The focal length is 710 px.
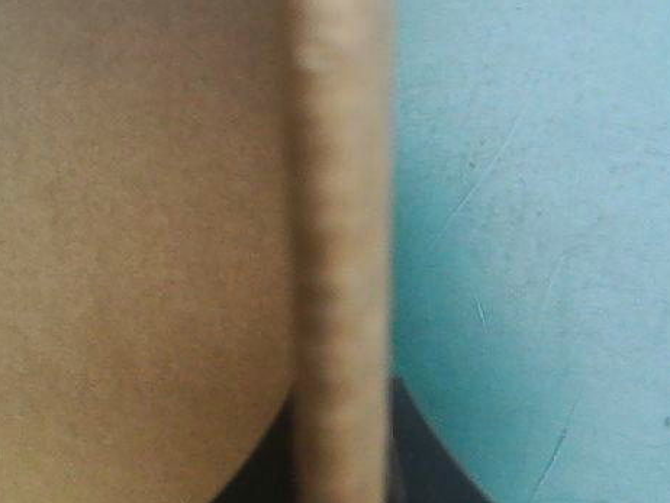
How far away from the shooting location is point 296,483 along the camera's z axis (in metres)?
0.09

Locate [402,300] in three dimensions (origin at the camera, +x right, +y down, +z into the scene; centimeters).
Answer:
(2.7, 2.0, 28.4)

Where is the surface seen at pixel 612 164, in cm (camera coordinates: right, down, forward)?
(10.7, -3.3, 27.5)

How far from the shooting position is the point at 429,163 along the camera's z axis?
0.947ft

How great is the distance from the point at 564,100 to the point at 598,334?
3.61 inches

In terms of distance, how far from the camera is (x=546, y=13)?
28.7 cm

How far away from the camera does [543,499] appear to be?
26.6 cm

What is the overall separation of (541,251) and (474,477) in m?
0.09

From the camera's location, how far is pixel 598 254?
27.3 cm

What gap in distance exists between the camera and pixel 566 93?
0.28m

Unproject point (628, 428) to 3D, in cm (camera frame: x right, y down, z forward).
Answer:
(10.7, 6.5, 26.3)

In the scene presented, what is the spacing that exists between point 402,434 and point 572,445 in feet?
0.62

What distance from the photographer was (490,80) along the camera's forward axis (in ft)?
0.94

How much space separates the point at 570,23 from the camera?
11.21 inches

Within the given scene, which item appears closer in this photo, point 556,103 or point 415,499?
point 415,499

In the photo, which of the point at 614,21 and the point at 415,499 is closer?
the point at 415,499

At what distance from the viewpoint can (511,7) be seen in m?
0.29

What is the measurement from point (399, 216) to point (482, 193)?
3.4 cm

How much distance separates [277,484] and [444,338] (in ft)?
0.66
